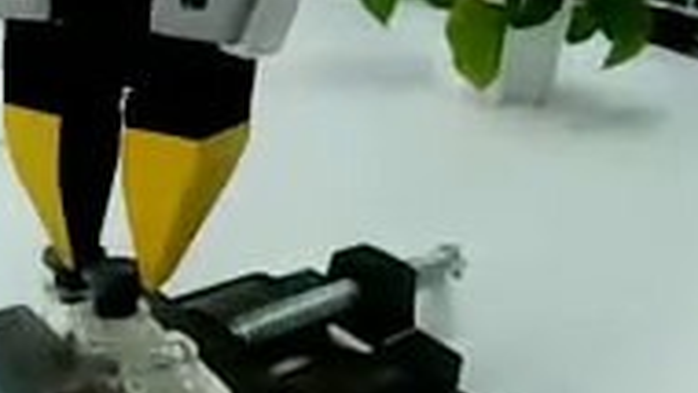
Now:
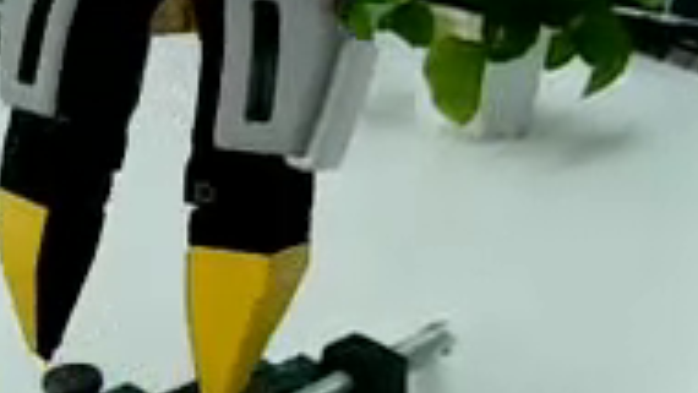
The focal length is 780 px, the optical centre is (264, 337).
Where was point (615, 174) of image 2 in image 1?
[633, 145]
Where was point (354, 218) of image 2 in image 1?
[369, 162]
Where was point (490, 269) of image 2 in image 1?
[503, 217]
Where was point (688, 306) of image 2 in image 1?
out of view
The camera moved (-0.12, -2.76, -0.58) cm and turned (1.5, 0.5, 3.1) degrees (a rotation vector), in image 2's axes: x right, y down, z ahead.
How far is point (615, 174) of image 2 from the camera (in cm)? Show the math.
Match in image 1: (633, 145)
Lens distortion: too large to triangulate
Depth by eye ≈ 69.1 cm
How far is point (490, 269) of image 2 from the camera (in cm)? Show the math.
Match in image 1: (503, 217)
Lens distortion: too large to triangulate
Depth by eye ≈ 46.5 cm
